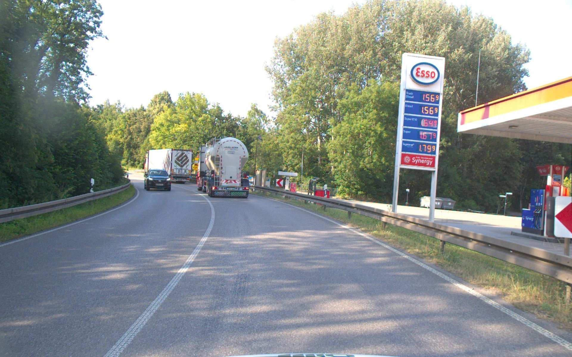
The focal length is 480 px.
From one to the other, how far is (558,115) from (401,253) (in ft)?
40.0

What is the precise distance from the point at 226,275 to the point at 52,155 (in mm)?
15197

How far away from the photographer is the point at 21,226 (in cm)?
1203

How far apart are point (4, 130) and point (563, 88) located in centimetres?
1813

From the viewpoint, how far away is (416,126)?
19.8 meters

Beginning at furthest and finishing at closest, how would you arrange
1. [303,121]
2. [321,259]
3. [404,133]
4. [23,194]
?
1. [303,121]
2. [404,133]
3. [23,194]
4. [321,259]

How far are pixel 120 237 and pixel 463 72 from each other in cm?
7559

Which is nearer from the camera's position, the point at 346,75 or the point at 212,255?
the point at 212,255

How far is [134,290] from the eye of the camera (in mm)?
6421

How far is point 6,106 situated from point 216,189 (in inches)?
678

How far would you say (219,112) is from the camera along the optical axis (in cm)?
7773

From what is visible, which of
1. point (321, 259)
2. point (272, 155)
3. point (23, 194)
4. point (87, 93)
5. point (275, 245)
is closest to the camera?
point (321, 259)

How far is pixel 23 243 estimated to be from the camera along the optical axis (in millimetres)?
10539

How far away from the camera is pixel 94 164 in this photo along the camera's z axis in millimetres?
23188

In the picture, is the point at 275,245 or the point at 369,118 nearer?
the point at 275,245

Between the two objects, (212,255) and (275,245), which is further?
(275,245)

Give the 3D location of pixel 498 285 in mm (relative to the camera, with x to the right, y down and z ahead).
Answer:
(3007, 1513, 6958)

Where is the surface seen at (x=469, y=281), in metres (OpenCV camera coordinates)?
(2.68, 1.52, 7.23)

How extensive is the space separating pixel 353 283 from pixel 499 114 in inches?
617

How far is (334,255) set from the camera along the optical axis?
9.39m

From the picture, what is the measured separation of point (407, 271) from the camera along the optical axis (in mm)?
7912

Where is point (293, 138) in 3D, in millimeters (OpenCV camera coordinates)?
(456, -5317, 71606)

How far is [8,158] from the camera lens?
54.6ft
